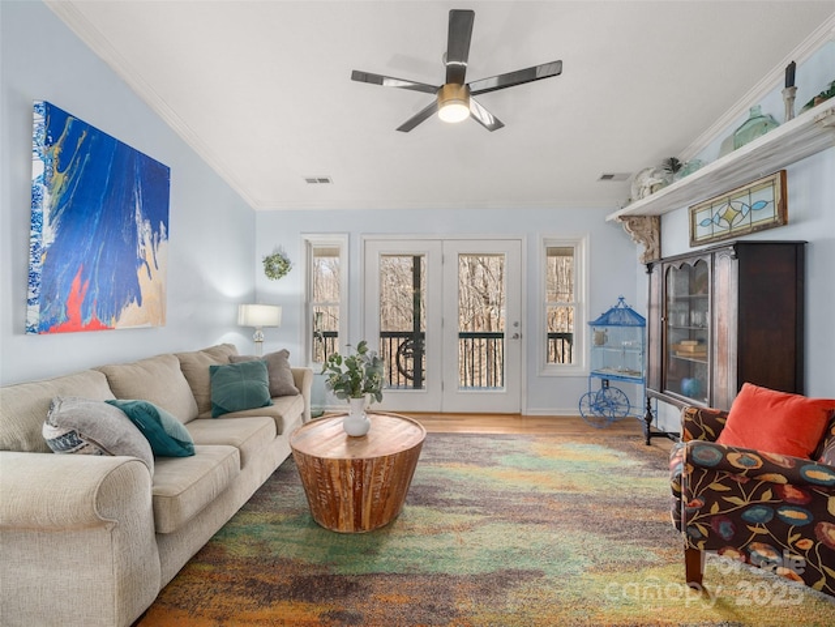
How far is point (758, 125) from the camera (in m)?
2.574
